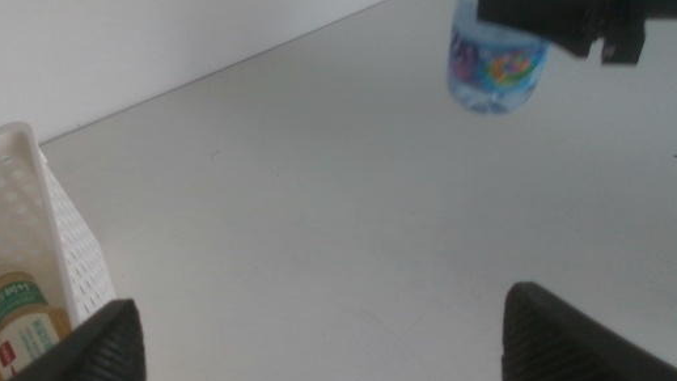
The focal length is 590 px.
1. Say which is more distant from the camera: point (284, 182) or the held bottle at (496, 51).
A: point (284, 182)
B: the held bottle at (496, 51)
A: point (284, 182)
2. Which is nearer in depth, the green-white label at (21, 326) or the dustbin at (36, 228)?
A: the green-white label
B: the dustbin
A: the green-white label
3. Depth reading at point (155, 312)?
A: 23.7 cm
B: 48.5 cm
B: 48.5 cm
4. What distance is point (455, 352) from the camera at?
A: 21.0 cm
B: 10.2 cm
C: 43.2 cm
D: 5.0 cm
C: 43.2 cm
5. How do point (59, 207) and point (50, 77) compare, which is closer to the camera?
A: point (50, 77)
B: point (59, 207)
B: point (59, 207)
6. Tell me the distance between the camera and point (580, 166).
A: 51.1 cm
B: 183.8 cm
C: 96.9 cm
A: 51.1 cm
7. What's the camera depth reading for point (646, 145)?
A: 31.1 cm
B: 51.2 cm
B: 51.2 cm
